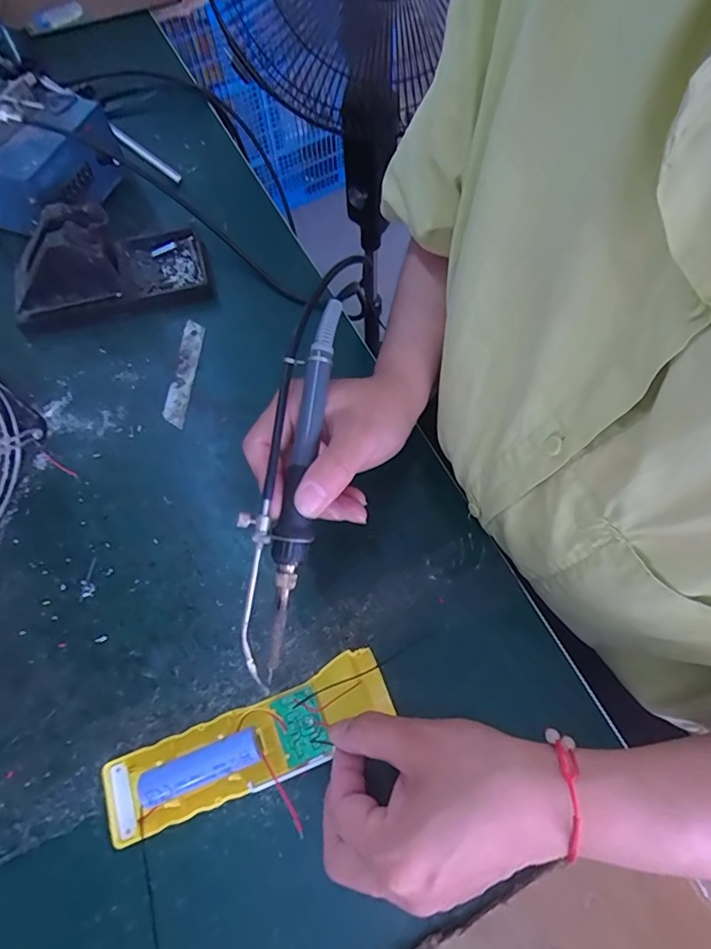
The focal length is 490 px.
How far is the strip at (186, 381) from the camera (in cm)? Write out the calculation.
Opposite edges: (196, 322), (172, 425)
Physical span across the view ≈ 8.6 cm
Apparent span = √((196 − 172)² + (425 − 322)²) = 106 px
Distance = focal length × physical span ÷ apparent span = 490 × 8.6 ÷ 106 = 39.8 cm
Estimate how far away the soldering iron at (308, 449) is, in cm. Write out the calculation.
Opposite edges: (351, 256), (245, 666)
Physical span across the view ≈ 22.7 cm
Apparent span = √((351 − 245)² + (666 − 256)²) = 423 px
Distance = focal length × physical span ÷ apparent span = 490 × 22.7 ÷ 423 = 26.3 cm
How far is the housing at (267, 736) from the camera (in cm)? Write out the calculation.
Opposite edges: (106, 815), (384, 684)
Physical span across the view ≈ 17.0 cm
Apparent span = √((384 − 106)² + (815 − 684)²) = 307 px
Distance = focal length × physical span ÷ apparent span = 490 × 17.0 ÷ 307 = 27.1 cm
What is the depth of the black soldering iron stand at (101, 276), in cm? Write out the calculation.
Opposite edges: (13, 287), (204, 249)
Physical span across the view ≈ 16.0 cm
Apparent span = √((204 − 13)² + (287 − 249)²) = 195 px
Distance = focal length × physical span ÷ apparent span = 490 × 16.0 ÷ 195 = 40.2 cm
